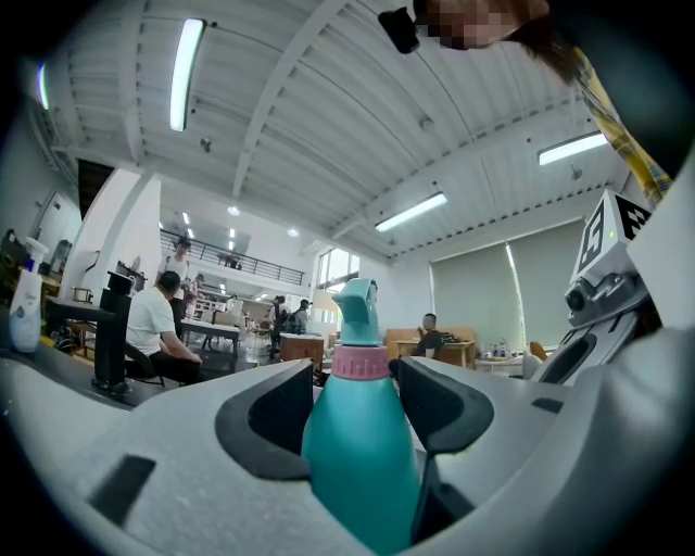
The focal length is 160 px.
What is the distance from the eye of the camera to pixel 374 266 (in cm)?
475.5

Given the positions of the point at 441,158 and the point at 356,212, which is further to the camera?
the point at 356,212

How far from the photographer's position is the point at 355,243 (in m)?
3.647

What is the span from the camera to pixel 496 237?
252.0cm

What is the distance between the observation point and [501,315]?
7.711 ft

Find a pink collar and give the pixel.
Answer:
[361, 364]

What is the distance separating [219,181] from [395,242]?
11.922 feet

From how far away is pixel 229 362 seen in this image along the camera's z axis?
171.2cm

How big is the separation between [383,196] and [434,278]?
223.4 cm

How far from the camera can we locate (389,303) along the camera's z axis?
412.9cm

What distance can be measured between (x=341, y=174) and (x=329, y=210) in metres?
0.801

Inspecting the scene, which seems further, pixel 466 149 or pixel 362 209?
pixel 362 209

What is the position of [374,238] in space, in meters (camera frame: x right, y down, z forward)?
(0.519, -0.867, 3.585)

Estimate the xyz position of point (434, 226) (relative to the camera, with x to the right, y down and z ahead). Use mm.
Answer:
(1667, -1008, 2973)

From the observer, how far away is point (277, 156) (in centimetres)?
173.5

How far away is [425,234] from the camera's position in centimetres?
324.7

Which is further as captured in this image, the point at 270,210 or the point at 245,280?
the point at 245,280

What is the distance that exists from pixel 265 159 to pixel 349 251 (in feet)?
7.741
